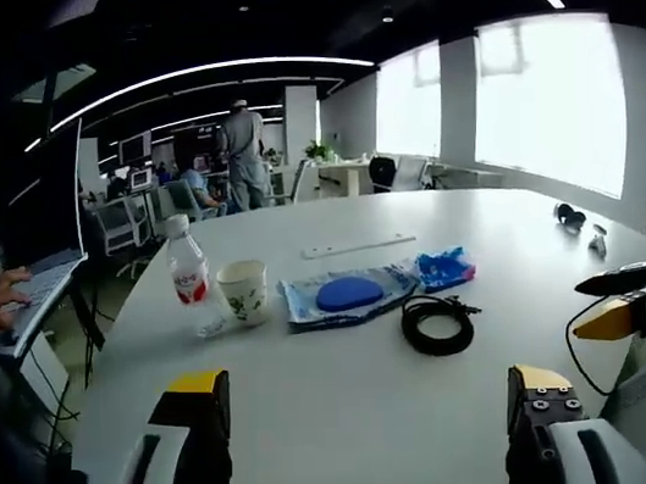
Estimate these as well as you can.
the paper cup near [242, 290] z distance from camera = 0.34 m
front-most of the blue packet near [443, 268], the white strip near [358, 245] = The blue packet
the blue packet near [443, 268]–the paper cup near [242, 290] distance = 0.36 m
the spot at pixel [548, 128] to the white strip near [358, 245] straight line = 2.50 m
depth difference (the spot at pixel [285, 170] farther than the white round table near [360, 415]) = 2.96 m
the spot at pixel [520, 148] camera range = 1.97 m
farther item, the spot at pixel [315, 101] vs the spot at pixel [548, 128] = The spot at pixel [315, 101]
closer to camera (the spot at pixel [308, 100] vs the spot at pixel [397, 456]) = The spot at pixel [397, 456]
